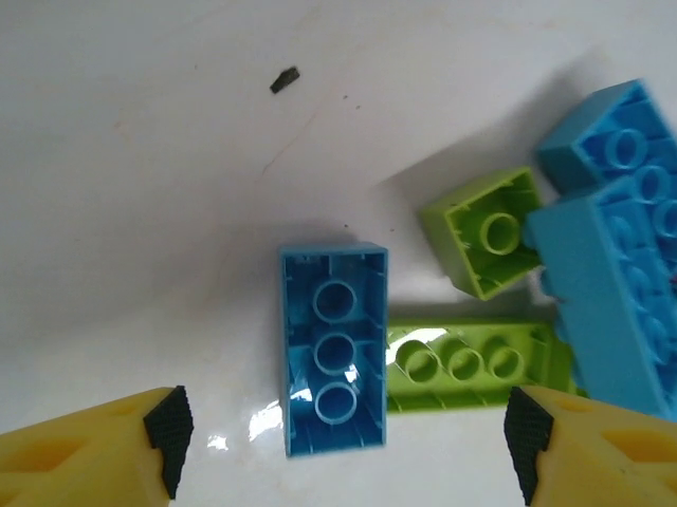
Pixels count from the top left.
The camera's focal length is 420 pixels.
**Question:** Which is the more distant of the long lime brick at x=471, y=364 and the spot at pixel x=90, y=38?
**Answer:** The long lime brick at x=471, y=364

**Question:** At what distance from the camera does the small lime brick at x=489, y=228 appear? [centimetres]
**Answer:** ~13.6 cm

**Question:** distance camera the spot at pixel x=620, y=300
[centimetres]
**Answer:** ~11.2 cm

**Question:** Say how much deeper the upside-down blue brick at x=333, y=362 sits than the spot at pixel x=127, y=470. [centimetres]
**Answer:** ~5.7 cm

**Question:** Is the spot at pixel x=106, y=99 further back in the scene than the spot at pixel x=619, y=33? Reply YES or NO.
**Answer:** NO

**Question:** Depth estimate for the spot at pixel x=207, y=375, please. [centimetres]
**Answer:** ~14.0 cm

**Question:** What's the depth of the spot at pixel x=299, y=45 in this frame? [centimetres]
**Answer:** ~13.1 cm

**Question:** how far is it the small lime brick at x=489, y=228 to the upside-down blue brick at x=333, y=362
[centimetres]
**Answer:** ~6.6 cm

